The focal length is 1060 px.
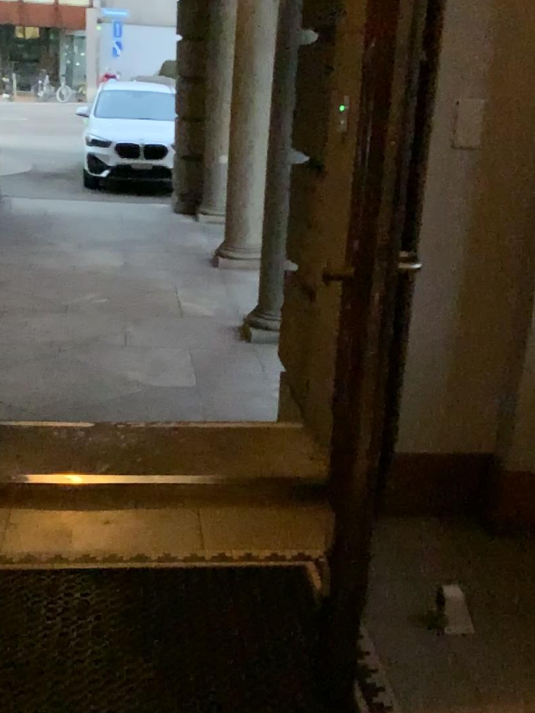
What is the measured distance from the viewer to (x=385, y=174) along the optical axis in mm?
2351

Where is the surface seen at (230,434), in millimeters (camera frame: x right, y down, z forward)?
(-139, 296, 3970)

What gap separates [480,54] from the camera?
3.13 m

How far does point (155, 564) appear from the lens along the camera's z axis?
3063 mm

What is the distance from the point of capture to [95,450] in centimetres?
378

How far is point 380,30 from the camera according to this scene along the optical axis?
242cm

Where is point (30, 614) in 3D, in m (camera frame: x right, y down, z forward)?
(-0.62, 0.68, 2.75)

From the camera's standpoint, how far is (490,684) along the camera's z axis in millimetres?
2536

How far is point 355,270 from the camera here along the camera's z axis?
7.40ft

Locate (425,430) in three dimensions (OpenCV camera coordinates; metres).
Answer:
(0.52, 0.24, 3.47)

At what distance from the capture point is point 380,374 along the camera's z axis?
2.25 m

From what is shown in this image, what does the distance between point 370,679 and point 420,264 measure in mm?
1359

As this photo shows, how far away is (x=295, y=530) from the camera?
3.33 m
